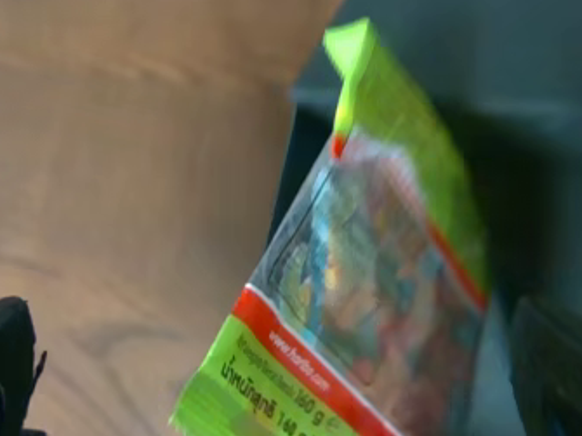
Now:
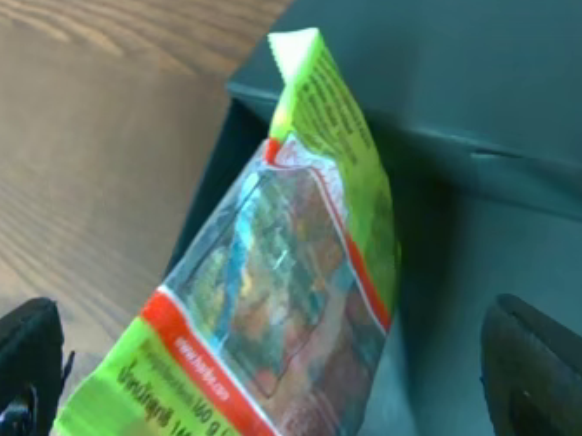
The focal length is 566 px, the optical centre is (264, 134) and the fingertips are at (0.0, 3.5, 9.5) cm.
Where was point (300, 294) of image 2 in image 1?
[388, 282]
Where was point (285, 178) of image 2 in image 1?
[354, 170]
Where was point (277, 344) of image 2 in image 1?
[371, 333]
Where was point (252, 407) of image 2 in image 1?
[354, 395]
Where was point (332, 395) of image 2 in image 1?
[434, 379]
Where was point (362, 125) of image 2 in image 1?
[428, 110]
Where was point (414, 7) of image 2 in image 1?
out of view
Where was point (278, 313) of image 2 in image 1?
[369, 303]
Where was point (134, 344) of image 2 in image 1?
[231, 341]
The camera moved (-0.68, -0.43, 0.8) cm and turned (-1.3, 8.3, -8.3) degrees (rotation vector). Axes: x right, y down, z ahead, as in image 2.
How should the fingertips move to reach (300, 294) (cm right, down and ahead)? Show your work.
In image 1: (388, 282)
Lens distortion: small
With the camera's turn undone = (388, 282) rotated by (1.3, -8.3, 8.3) degrees = (283, 276)
Disparity in y = 276 - 294 = -18 px
Pixels from centre = 276 - 134 = 142 px
Depth = (focal length * move down - pixels from centre * move ahead) / disparity = (566 * (-0.43) - 142 * 0.8) / (-18) = (-243.38 - 113.6) / (-18) = -356.98 / (-18) = 19.8 cm
Right of the camera = (x - centre x) * depth / focal length = (300 - 264) * 19.8 / 566 = 1.3 cm
Down from the camera = (y - centre y) * depth / focal length = (294 - 134) * 19.8 / 566 = 5.6 cm
Offset = (right, down, depth) - fingertips = (1.3, 5.6, 19.8) - (0.0, 3.5, 9.5) = (1.3, 2.1, 10.3) cm
If I closed now, would that point be between the fingertips? no
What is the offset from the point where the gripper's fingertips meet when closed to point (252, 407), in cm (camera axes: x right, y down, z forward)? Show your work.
In image 1: (354, 395)
Lens distortion: small
With the camera's turn undone = (354, 395) rotated by (1.3, -8.3, 8.3) degrees = (234, 382)
Disparity in y = 382 - 407 = -25 px
Pixels from centre = 382 - 134 = 248 px
Depth = (focal length * move down - pixels from centre * move ahead) / disparity = (566 * (-0.43) - 248 * 0.8) / (-25) = (-243.38 - 198.4) / (-25) = -441.78 / (-25) = 17.7 cm
Right of the camera = (x - centre x) * depth / focal length = (252 - 264) * 17.7 / 566 = -0.4 cm
Down from the camera = (y - centre y) * depth / focal length = (407 - 134) * 17.7 / 566 = 8.5 cm
Offset = (right, down, depth) - fingertips = (-0.4, 8.5, 17.7) - (0.0, 3.5, 9.5) = (-0.4, 5.0, 8.2) cm
If I closed now, would that point be between the fingertips? no
